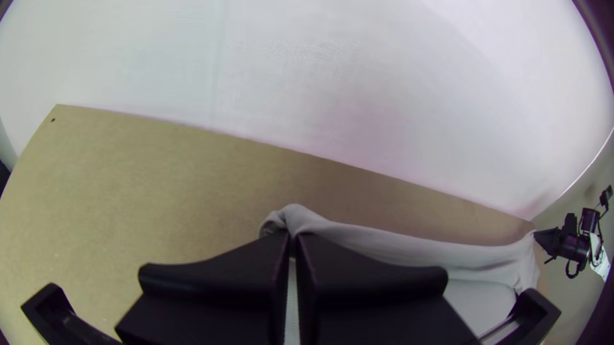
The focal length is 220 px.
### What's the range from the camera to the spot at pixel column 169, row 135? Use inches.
6.8 in, roughly.

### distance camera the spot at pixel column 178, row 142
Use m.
Close to 0.171 m.

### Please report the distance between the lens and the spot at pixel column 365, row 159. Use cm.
The camera is 22.4 cm from the spot at pixel column 365, row 159.

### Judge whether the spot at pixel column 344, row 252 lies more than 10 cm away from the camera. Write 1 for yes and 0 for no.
0

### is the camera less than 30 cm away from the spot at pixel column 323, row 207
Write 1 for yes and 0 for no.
1

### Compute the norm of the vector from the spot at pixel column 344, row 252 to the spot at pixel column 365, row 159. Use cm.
The distance is about 17.2 cm.

